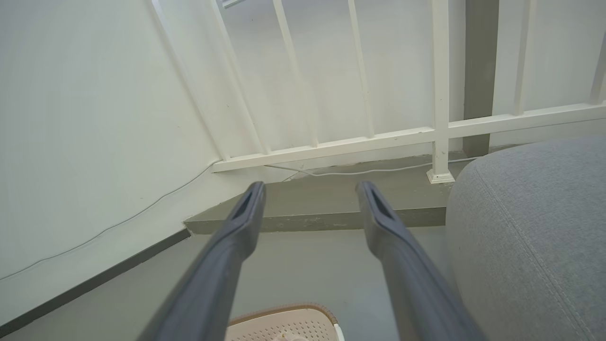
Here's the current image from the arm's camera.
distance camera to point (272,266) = 727 millimetres.
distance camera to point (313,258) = 712 millimetres.
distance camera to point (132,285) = 821 millimetres.
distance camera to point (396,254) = 71 millimetres.
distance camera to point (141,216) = 883 millimetres.
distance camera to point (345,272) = 638 millimetres.
